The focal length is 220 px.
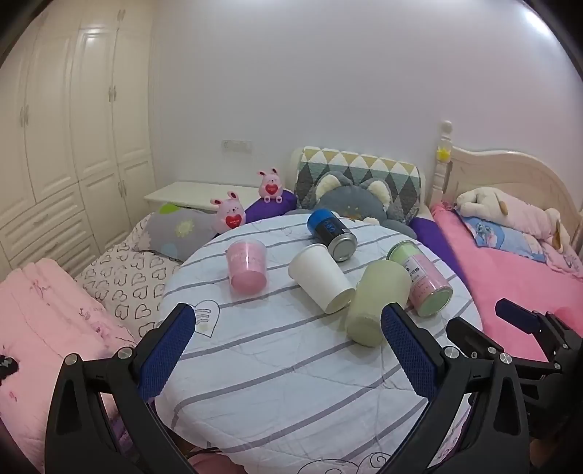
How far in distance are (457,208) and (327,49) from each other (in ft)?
3.76

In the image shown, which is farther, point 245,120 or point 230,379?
point 245,120

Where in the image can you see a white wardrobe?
(73, 128)

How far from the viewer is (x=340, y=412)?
0.582 ft

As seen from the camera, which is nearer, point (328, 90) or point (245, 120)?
point (328, 90)

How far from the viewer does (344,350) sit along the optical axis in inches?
9.85

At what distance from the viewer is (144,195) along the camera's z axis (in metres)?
1.72

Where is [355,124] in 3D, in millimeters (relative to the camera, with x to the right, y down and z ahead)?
(385, -642, 1096)

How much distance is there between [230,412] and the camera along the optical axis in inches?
6.91

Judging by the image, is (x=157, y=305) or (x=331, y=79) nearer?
(x=157, y=305)

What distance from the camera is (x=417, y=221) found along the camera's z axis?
3.047ft

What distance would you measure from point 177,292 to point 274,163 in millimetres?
1211

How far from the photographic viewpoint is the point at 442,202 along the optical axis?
1.07 meters

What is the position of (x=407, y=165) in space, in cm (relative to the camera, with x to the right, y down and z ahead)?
(65.4, -40.2, 104.4)

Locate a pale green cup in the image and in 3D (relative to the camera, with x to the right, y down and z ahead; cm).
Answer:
(377, 303), at (10.8, 7.5, 24.3)

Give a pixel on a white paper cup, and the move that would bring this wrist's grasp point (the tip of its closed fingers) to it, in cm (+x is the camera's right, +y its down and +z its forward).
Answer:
[321,277], offset (4.8, 1.6, 17.1)

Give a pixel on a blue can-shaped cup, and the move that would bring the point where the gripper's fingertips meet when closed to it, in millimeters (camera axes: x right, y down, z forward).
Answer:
(332, 234), offset (82, -44, 267)

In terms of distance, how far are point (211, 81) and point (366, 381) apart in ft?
5.64

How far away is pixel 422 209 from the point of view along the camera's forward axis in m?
1.03

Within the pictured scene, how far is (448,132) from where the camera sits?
0.89 metres

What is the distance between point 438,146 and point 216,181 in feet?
4.98

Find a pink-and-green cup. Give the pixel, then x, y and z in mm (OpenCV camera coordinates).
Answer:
(423,281), at (201, 60, 282)

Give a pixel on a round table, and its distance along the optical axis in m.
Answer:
(277,383), 0.210 m
